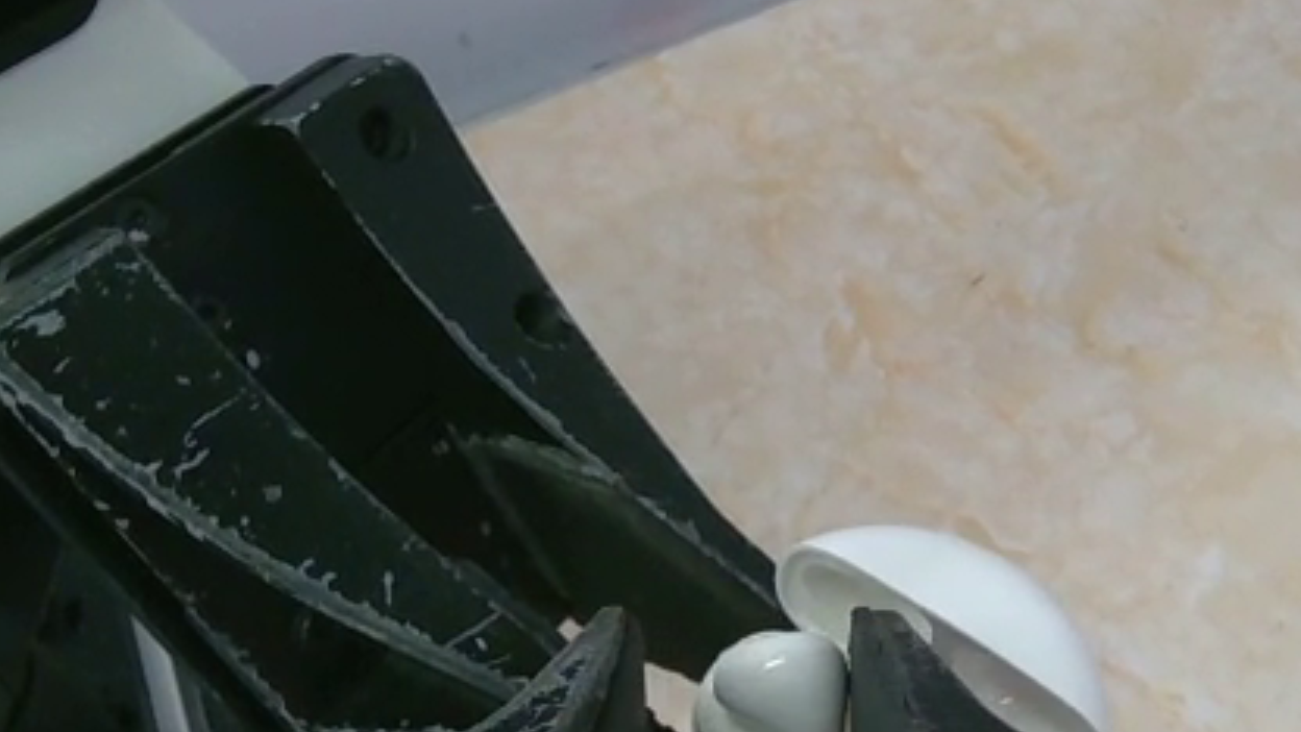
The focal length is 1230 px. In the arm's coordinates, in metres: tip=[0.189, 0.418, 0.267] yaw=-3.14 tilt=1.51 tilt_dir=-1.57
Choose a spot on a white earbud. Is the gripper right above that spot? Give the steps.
White earbud: pixel (777, 683)
Spot straight below the gripper: (757, 637)
Offset right in the image ≈ 0.002 m
Offset up in the image ≈ -0.006 m
Image right, in the arm's axes = (cos(yaw), sin(yaw)) = (cos(-3.14), sin(-3.14)) = (-1.000, -0.002)
Image up, in the arm's axes = (-sin(yaw), cos(yaw)) = (0.002, -1.000)
Move = offset right × image right + offset up × image up = 0.002 × (-1.000, -0.002) + (-0.006) × (0.002, -1.000) = (-0.002, 0.006) m
Goal = tip + move = (0.189, 0.418) + (-0.002, 0.006) = (0.187, 0.424) m
Distance to move = √((-0.002)² + 0.006²) = 0.006 m
Lined up (within 0.02 m)? 0.006 < 0.02, so yes
